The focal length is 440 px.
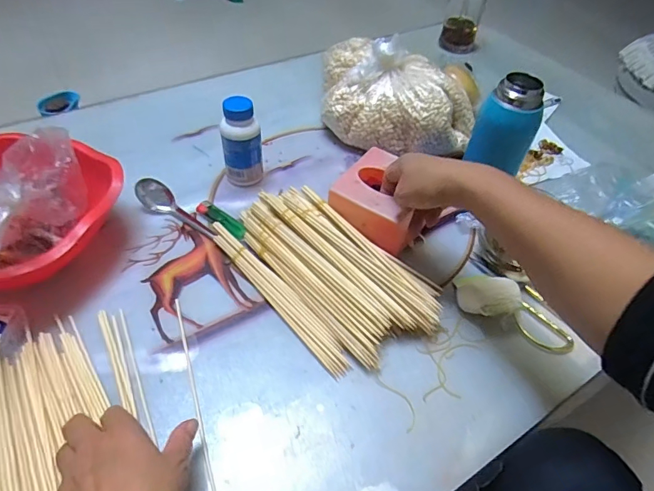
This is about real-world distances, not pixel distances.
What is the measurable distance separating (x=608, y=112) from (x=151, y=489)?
3.483 feet

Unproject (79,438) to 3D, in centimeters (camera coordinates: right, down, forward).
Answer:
(-19.8, 15.4, 35.5)

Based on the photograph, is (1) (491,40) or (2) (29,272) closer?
(2) (29,272)

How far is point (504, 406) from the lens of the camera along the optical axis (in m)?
0.468

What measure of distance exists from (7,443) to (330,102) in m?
0.606

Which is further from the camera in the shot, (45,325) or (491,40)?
(491,40)

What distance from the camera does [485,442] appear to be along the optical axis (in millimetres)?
440

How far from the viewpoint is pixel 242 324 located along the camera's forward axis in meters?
0.523

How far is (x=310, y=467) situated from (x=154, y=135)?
2.019 feet

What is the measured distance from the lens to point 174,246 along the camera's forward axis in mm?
598

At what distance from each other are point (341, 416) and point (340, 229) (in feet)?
0.757

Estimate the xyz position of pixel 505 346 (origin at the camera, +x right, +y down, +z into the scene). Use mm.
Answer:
(210, 118, 517)

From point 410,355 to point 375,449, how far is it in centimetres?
11.3

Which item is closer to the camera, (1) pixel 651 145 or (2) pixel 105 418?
(2) pixel 105 418

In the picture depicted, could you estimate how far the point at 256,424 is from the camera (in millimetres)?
443

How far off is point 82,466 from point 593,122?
102.0 centimetres

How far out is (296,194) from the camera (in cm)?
60.1

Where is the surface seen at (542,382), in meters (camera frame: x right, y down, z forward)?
(0.243, 0.154, 0.495)

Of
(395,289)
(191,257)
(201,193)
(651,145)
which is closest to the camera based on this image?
(395,289)

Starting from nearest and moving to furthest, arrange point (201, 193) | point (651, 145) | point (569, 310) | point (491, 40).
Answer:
1. point (569, 310)
2. point (201, 193)
3. point (651, 145)
4. point (491, 40)

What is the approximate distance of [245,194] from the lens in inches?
26.87

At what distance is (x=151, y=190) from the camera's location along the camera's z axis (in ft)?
2.083

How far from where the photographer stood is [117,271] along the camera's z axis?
0.564 m
